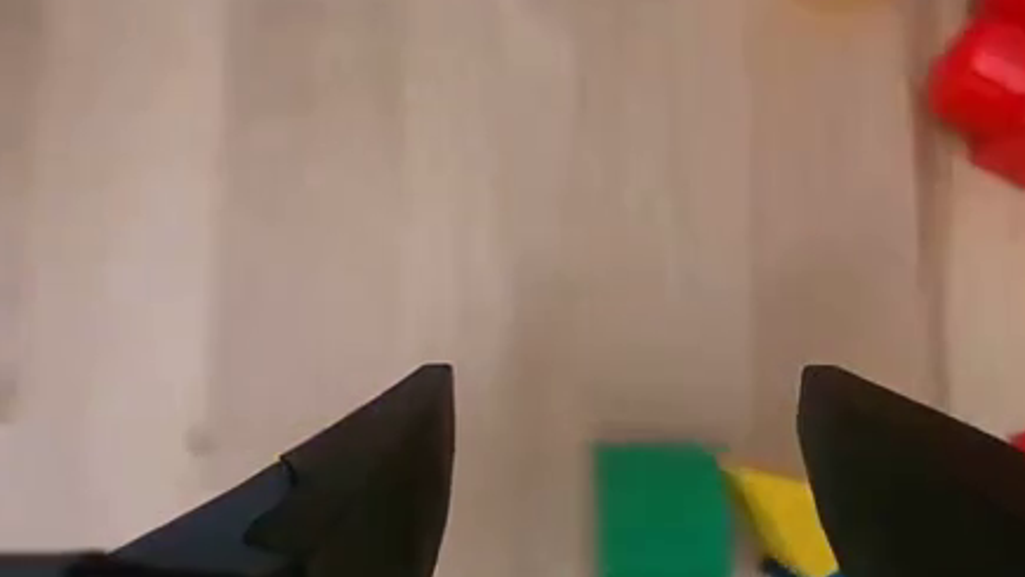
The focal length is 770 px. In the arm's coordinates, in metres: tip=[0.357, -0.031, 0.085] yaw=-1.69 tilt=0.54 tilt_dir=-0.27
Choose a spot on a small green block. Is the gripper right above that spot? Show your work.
Small green block: pixel (658, 481)
Going straight down, the gripper lands at: (570, 417)
Error right in the image ~ 0.020 m
Error up in the image ~ -0.016 m
Image right, in the arm's axes = (cos(yaw), sin(yaw)) = (cos(-1.69), sin(-1.69)) = (-0.119, -0.993)
Image up, in the arm's axes = (-sin(yaw), cos(yaw)) = (0.993, -0.119)
Move = error right * image right + error up * image up = 0.020 * (-0.119, -0.993) + (-0.016) * (0.993, -0.119) = (-0.018, -0.018) m
Goal = tip + move = (0.357, -0.031) + (-0.018, -0.018) = (0.339, -0.049) m
Distance to move = sqrt((-0.018)**2 + (-0.018)**2) = 0.025 m
Lined up (within 0.02 m)? 0.025 >= 0.02, so no
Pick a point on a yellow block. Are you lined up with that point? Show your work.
Yellow block: pixel (778, 498)
Going straight down, the gripper lands at: (570, 417)
Error right in the image ~ 0.048 m
Error up in the image ~ -0.018 m
Image right, in the arm's axes = (cos(yaw), sin(yaw)) = (cos(-1.69), sin(-1.69)) = (-0.119, -0.993)
Image up, in the arm's axes = (-sin(yaw), cos(yaw)) = (0.993, -0.119)
Move = error right * image right + error up * image up = 0.048 * (-0.119, -0.993) + (-0.018) * (0.993, -0.119) = (-0.024, -0.046) m
Goal = tip + move = (0.357, -0.031) + (-0.024, -0.046) = (0.333, -0.077) m
Distance to move = sqrt((-0.024)**2 + (-0.046)**2) = 0.052 m
Lined up (within 0.02 m)? 0.052 >= 0.02, so no
